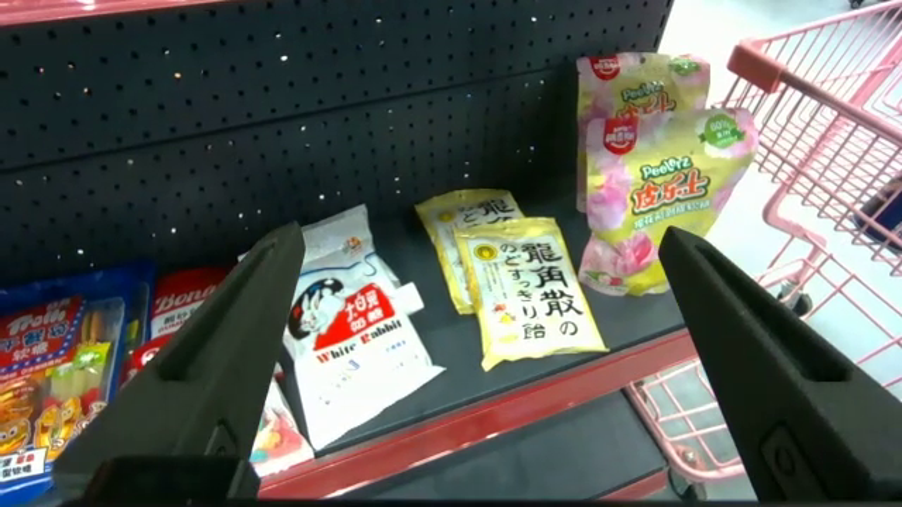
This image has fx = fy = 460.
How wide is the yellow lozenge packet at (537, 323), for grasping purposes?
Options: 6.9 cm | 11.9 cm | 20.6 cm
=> 11.9 cm
